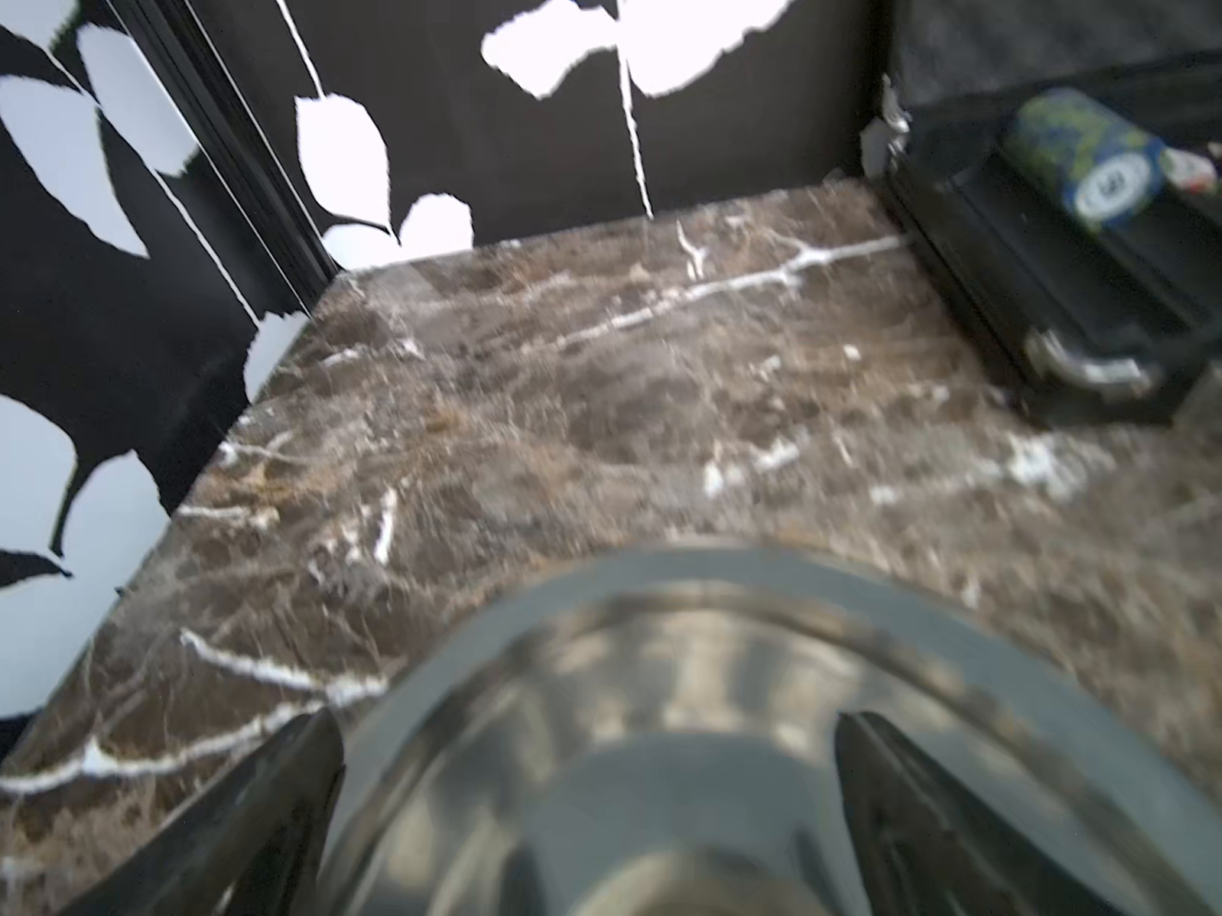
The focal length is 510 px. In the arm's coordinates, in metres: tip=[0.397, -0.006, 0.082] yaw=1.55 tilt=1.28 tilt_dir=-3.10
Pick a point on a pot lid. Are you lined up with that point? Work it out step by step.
Pot lid: at (698, 673)
Going straight down, the gripper lands at: (633, 825)
Error right in the picture: about 0.023 m
Error up in the picture: about 0.036 m
Picture right, in the arm's axes = (cos(yaw), sin(yaw)) = (cos(1.55), sin(1.55)) = (0.021, 1.000)
Picture up, in the arm's axes = (-sin(yaw), cos(yaw)) = (-1.000, 0.021)
Move = error right * picture right + error up * picture up = 0.023 * (0.021, 1.000) + 0.036 * (-1.000, 0.021) = (-0.036, 0.024) m
Target = tip + move = (0.397, -0.006) + (-0.036, 0.024) = (0.361, 0.018) m
Distance to move = sqrt((-0.036)^2 + 0.024^2) = 0.043 m
Lined up (within 0.02 m)? 0.043 >= 0.02, so no
